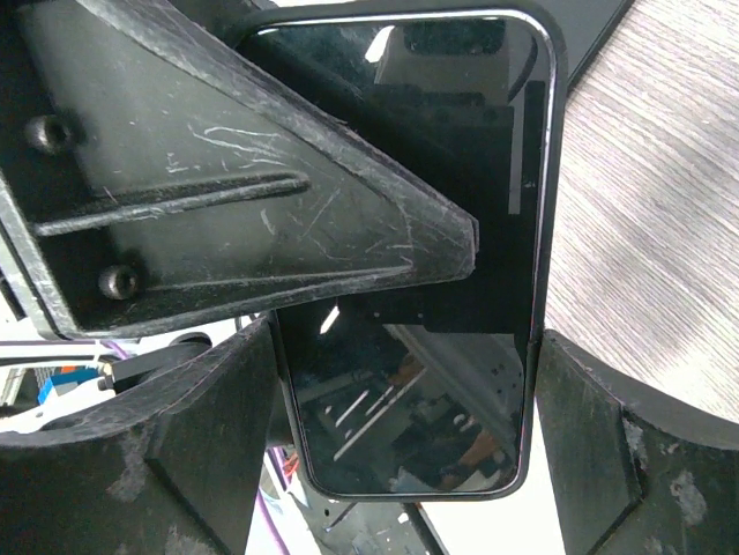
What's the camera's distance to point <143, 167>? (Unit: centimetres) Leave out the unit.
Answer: 10
